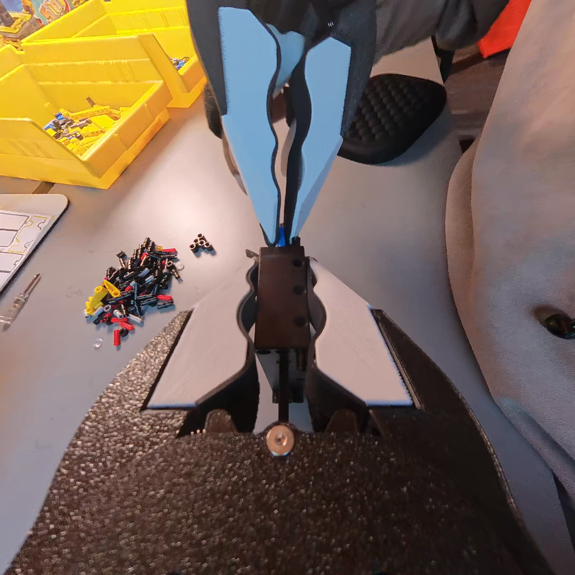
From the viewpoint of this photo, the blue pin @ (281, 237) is fourteen centimetres away.
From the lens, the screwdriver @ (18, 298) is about twenty-seven centimetres away.
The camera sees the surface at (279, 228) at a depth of thirteen centimetres.
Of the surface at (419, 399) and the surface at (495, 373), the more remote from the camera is the surface at (495, 373).
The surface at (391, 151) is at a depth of thirty centimetres.
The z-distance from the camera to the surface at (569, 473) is fourteen centimetres.
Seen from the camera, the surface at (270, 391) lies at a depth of twenty centimetres.
